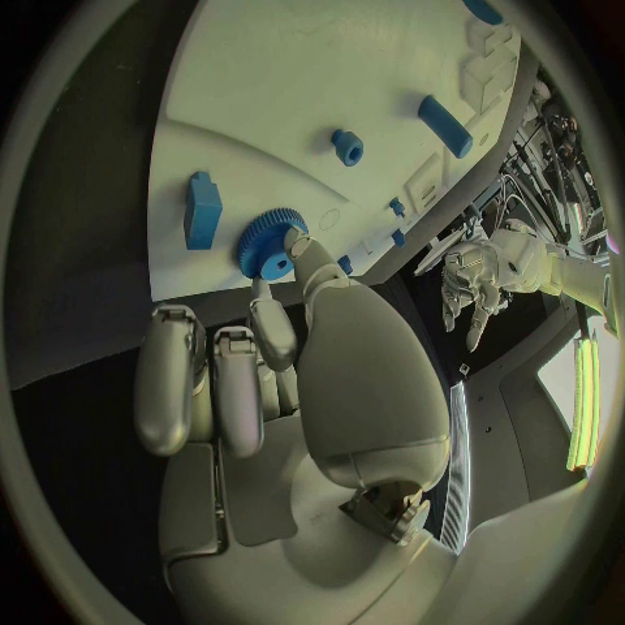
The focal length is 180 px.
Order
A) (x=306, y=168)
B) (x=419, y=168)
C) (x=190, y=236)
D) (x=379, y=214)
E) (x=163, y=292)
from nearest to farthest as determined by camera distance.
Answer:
(x=190, y=236) < (x=306, y=168) < (x=163, y=292) < (x=419, y=168) < (x=379, y=214)

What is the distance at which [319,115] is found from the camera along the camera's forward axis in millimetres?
60

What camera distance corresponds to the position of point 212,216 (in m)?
0.062

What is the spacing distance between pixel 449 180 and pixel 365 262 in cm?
19.8

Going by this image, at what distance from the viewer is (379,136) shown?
84 mm

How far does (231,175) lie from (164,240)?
5.0 centimetres

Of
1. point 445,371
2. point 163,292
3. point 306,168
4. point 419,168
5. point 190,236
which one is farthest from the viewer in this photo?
point 445,371

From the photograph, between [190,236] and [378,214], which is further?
[378,214]

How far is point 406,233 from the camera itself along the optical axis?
32.4cm

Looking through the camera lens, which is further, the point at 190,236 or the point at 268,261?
the point at 268,261

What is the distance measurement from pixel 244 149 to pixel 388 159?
0.110 metres

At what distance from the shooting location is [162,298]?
112mm

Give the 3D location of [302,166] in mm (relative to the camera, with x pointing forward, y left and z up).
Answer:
(82, 3, 63)

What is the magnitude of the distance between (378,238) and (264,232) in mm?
217

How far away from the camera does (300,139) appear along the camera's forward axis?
6.8 centimetres

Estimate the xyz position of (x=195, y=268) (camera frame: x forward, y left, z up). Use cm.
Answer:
(11.4, 8.4, 2.6)

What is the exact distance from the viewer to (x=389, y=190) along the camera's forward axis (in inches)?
6.43

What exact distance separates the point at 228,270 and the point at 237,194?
0.205 ft

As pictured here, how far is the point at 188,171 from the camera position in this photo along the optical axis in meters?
0.060

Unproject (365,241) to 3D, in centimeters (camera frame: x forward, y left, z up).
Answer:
(23.7, -8.3, 8.1)

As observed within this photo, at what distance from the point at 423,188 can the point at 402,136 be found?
0.397 feet

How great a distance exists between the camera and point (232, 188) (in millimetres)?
82

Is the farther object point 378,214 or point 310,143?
point 378,214
